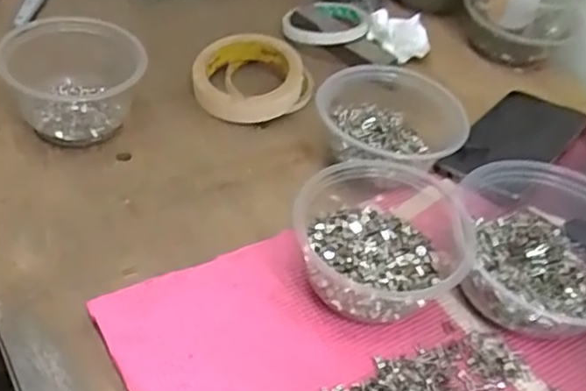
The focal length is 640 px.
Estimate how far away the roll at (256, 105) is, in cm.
59.2
